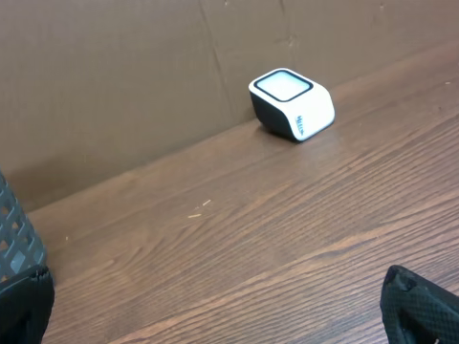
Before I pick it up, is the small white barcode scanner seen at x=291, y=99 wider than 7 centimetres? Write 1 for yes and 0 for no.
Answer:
1
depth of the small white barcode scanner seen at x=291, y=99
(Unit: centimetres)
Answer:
48.5 centimetres.
